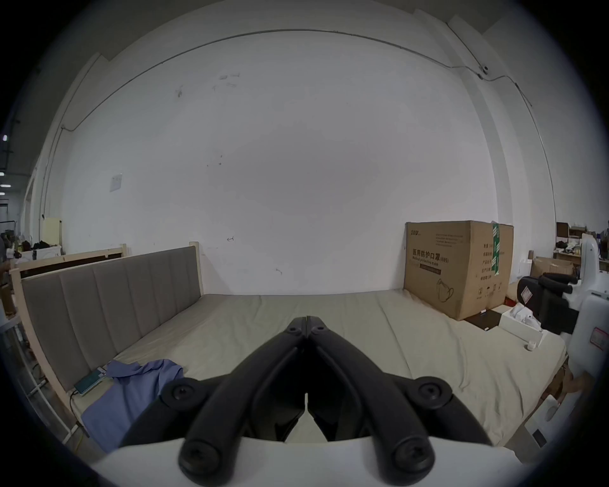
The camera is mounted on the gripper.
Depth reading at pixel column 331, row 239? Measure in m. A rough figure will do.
1.17
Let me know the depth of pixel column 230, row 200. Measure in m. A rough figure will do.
1.13
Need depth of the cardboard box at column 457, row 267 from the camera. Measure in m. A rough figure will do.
0.68
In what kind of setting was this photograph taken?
It shows a bed placed against a plain white wall in an indoor room.
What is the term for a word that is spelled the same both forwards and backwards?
Such a word is called a palindrome.
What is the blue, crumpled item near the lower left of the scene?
A piece of fabric
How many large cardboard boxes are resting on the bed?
One
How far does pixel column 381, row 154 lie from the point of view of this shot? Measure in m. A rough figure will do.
1.14
